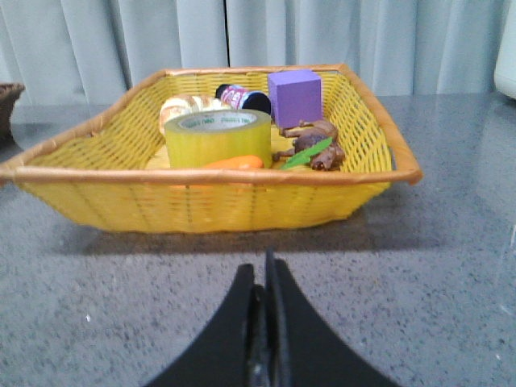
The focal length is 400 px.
Query: For a loop over y counting up from 0 in top-left-origin pixel coordinates, which is reached first, the dark can located at (235,96) or the carrot located at (246,161)?
Result: the dark can
Query: If depth is the z coordinate along the optical axis, pointing away from the lens, is the depth of the tape located at (201,139) higher than that of the dark can located at (235,96)?
Result: no
Query: First claim: the carrot located at (246,161) is not nearer the camera than the dark can located at (235,96). Second claim: the dark can located at (235,96) is not nearer the camera than the carrot located at (246,161). Which is accurate, the second claim or the first claim?
Result: the second claim
